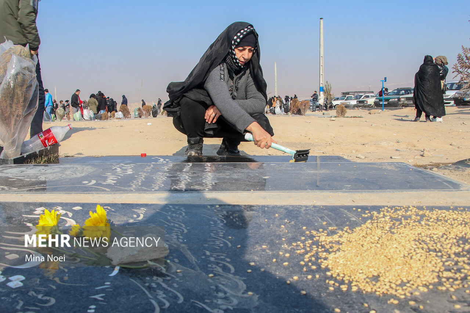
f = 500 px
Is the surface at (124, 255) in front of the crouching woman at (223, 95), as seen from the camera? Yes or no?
yes

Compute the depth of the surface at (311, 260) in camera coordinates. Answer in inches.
66.8 in

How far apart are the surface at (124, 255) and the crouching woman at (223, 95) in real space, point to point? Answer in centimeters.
149.5 cm

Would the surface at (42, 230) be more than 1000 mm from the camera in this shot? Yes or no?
yes

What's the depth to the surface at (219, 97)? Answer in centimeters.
296.1 cm

